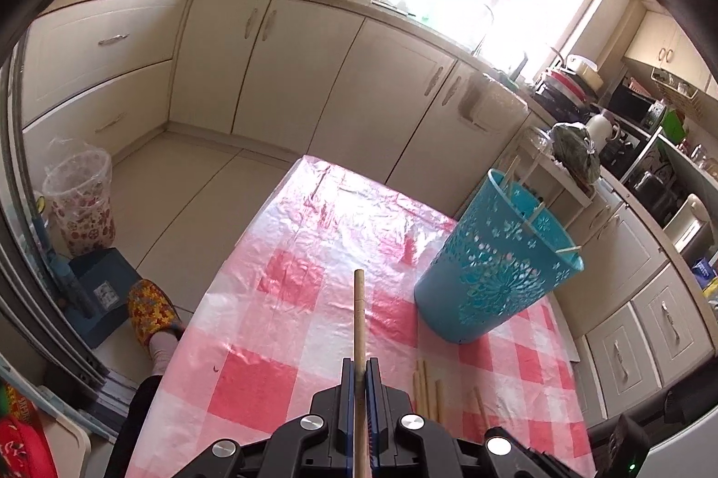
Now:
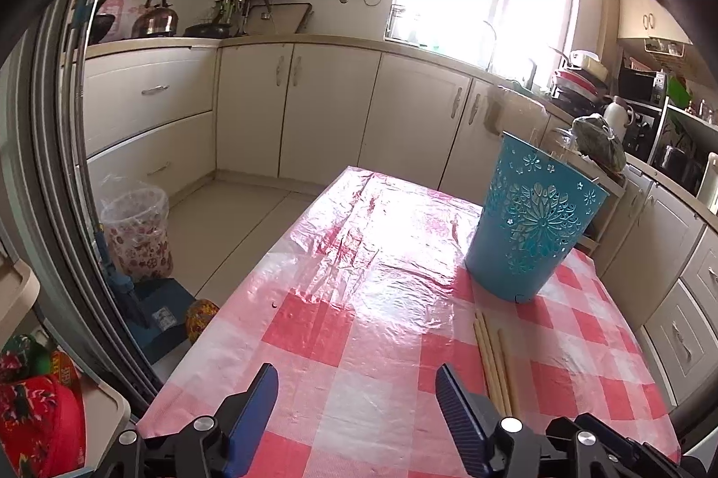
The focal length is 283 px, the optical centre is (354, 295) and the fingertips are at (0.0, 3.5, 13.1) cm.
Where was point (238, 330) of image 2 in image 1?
[184, 403]
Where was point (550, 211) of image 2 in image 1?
[516, 281]
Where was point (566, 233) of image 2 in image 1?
[526, 300]
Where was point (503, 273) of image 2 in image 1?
[453, 320]
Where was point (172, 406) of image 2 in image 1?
out of view
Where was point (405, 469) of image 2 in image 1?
out of view
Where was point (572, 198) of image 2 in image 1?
[543, 274]
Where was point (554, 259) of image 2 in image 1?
[507, 316]
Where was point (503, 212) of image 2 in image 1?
[465, 266]
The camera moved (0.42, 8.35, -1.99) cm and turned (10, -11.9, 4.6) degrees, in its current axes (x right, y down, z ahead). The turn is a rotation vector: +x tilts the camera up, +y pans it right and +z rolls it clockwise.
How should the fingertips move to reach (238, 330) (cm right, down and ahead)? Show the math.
Match in image 1: (184, 403)
Lens distortion: too large to triangulate
Estimated depth ≈ 17.9 cm
Right of the camera ≈ -7.9 cm
Down from the camera ≈ 2.4 cm
Offset = (right, down, depth) - fingertips = (-7.9, 2.4, 17.9) - (0.0, 3.5, 13.1) = (-7.9, -1.1, 4.8) cm
If I closed now, would that point be between the fingertips? no
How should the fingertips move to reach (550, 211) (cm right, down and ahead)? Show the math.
Match in image 1: (516, 281)
Lens distortion: too large to triangulate
Estimated depth ≈ 19.7 cm
Right of the camera ≈ 17.2 cm
Down from the camera ≈ -7.4 cm
Offset = (right, down, depth) - fingertips = (17.2, -7.4, 19.7) - (0.0, 3.5, 13.1) = (17.2, -10.9, 6.6) cm
If I closed now, would that point be between the fingertips? no
